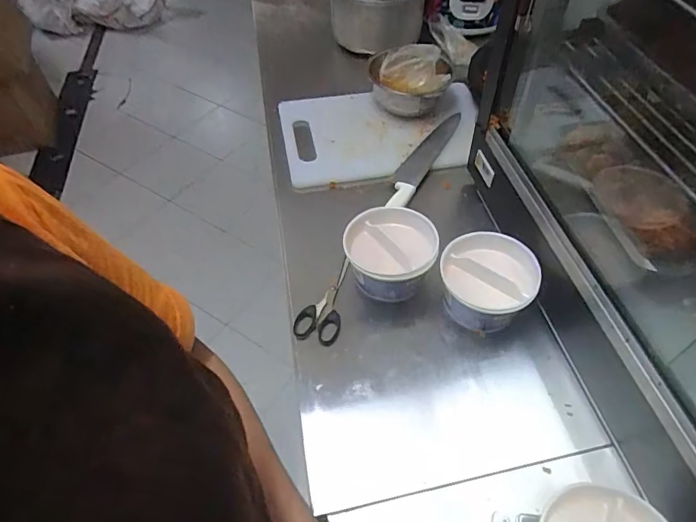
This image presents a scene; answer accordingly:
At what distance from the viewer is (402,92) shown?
0.854 m

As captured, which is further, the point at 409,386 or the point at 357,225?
the point at 357,225

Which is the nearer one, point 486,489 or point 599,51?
point 486,489

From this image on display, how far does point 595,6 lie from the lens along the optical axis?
21.62 inches

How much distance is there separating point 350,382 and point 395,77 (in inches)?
21.77

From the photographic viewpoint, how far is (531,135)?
0.730m

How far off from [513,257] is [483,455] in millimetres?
254

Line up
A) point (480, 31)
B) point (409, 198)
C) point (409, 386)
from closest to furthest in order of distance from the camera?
point (409, 386) < point (409, 198) < point (480, 31)

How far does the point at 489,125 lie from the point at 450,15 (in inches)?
20.24

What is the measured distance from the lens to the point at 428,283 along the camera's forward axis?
0.638m

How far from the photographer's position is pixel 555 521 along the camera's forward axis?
0.411m

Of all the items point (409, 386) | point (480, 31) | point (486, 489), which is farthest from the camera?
point (480, 31)

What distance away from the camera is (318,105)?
0.924 meters

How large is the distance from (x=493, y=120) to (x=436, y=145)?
0.182 metres

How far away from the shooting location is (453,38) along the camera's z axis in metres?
1.063

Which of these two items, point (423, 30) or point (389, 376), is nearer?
point (389, 376)

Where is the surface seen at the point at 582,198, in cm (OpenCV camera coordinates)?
(34.5, -9.2, 65.2)

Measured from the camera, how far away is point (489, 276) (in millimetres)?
599

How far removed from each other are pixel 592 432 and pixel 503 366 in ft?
0.407

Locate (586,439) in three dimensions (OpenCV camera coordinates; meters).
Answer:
(0.279, 0.209, 0.517)

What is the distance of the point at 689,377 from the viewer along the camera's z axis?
50.6 centimetres

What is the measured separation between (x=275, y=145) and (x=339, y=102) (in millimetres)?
161

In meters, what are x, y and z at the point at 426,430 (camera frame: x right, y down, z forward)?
(0.094, 0.202, 0.541)
